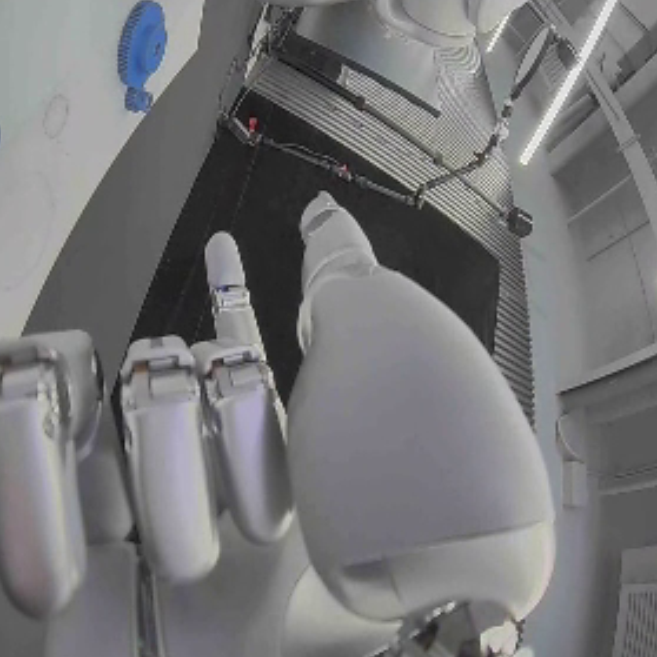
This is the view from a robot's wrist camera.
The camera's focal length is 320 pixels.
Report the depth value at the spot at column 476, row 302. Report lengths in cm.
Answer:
142.1 cm.
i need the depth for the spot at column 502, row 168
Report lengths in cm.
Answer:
226.2 cm.
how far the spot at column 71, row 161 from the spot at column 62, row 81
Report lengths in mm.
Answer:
57 mm.
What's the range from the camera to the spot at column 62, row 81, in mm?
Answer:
127 mm.
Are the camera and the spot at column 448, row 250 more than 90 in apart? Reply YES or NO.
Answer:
NO.
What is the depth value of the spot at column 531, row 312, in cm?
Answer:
202.0 cm.
